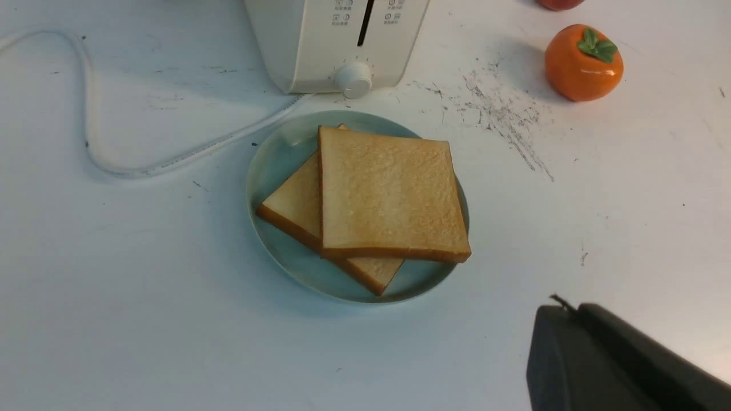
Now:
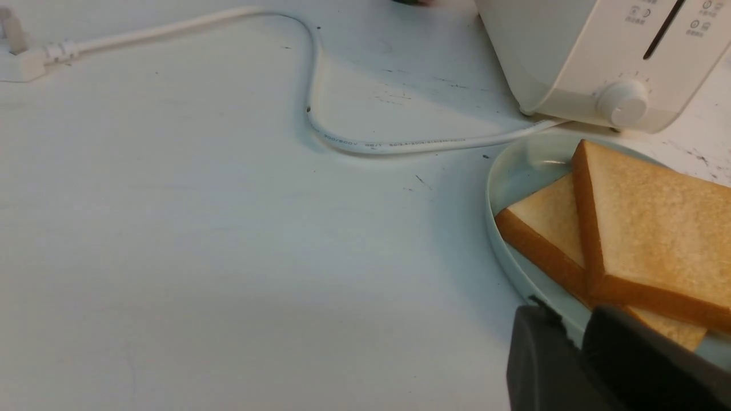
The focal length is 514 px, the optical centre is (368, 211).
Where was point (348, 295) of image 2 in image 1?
[146, 306]
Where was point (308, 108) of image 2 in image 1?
[87, 143]
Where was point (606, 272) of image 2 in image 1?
[324, 246]
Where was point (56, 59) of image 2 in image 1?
out of view
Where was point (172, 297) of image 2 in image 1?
[9, 348]
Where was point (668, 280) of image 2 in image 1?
[369, 238]
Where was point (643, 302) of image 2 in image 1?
[357, 255]
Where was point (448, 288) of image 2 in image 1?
[225, 276]
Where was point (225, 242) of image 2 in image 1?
[39, 292]
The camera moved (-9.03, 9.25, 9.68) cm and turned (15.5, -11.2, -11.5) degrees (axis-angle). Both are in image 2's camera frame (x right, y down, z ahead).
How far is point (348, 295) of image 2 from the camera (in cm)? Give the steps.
Same point in image 1: (146, 306)
Lens distortion: small
Corrected for the turn = (146, 306) rotated by (-15.5, 11.2, 11.5) degrees = (217, 410)
Parallax in x = 217 - 348 = -131 px
Pixels from centre = 217 - 368 = -151 px
Depth = (focal length · move right - pixels from centre · move ahead) / parallax = (514 · (-9.03) - (-151) · 9.68) / (-131) = (-4641.42 - (-1461.68)) / (-131) = -3179.74 / (-131) = 24.3 cm
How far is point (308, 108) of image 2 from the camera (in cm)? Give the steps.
Same point in image 1: (87, 143)
Lens distortion: small
Corrected for the turn = (87, 143) rotated by (-15.5, 11.2, 11.5) degrees = (212, 242)
Parallax in y = 242 - 108 = 134 px
Pixels from centre = 242 - 211 = 31 px
Depth = (focal length · move down - pixels from centre · move ahead) / parallax = (514 · 9.25 - 31 · 9.68) / 134 = (4754.5 - 300.08) / 134 = 4454.42 / 134 = 33.2 cm
